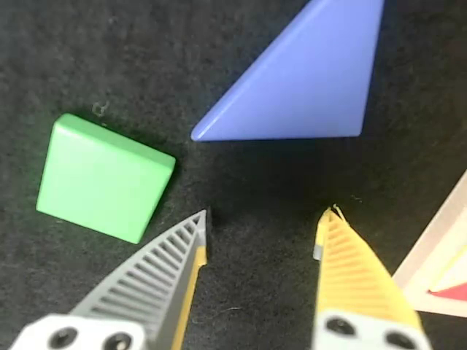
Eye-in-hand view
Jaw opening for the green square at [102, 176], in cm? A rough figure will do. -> 4 centimetres
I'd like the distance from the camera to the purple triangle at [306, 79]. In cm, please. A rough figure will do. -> 9 centimetres
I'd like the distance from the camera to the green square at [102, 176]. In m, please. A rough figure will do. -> 0.10 metres
